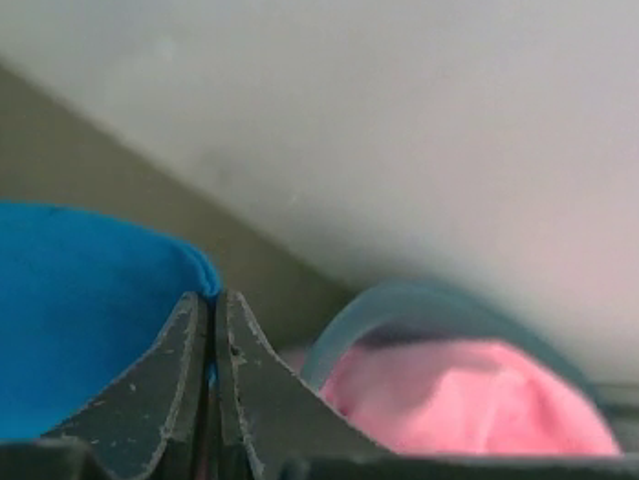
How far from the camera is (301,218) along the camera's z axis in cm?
31.6

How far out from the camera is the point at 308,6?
19.5 cm

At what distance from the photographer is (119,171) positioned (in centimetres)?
28.1

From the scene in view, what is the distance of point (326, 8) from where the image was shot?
0.634 ft

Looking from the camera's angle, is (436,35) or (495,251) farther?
(495,251)

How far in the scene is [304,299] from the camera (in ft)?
1.157

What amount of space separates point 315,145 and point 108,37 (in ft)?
0.266

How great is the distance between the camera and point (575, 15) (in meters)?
0.178

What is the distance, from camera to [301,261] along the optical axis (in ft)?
1.160

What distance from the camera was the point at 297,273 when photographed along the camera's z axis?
0.350 meters

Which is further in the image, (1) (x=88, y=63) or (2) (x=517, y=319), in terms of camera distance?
(2) (x=517, y=319)

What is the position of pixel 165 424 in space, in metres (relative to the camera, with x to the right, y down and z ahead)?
(-0.018, 0.021, 0.081)

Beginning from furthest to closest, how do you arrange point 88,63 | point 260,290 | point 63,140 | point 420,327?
point 260,290 → point 420,327 → point 63,140 → point 88,63

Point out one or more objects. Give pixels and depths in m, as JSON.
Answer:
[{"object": "grey-blue tub", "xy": [414, 306], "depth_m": 0.289}]

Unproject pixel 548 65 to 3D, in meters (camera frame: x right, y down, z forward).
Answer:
(0.060, -0.046, 0.196)

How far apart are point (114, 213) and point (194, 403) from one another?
0.663ft

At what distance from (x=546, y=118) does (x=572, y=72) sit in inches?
0.86
